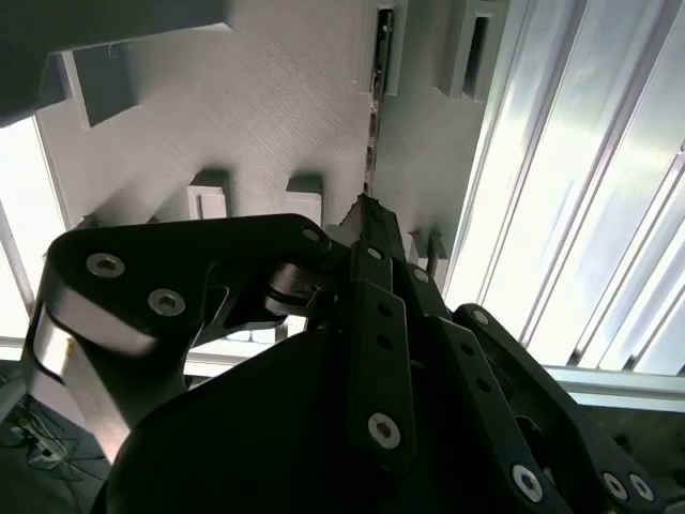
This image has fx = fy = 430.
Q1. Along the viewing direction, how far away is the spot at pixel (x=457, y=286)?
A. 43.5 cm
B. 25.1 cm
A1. B

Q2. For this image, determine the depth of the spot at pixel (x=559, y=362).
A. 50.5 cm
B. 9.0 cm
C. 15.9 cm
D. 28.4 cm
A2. D

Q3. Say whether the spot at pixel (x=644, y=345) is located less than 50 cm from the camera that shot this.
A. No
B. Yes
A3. B

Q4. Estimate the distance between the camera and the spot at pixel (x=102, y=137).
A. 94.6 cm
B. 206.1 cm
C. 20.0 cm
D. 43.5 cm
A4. C

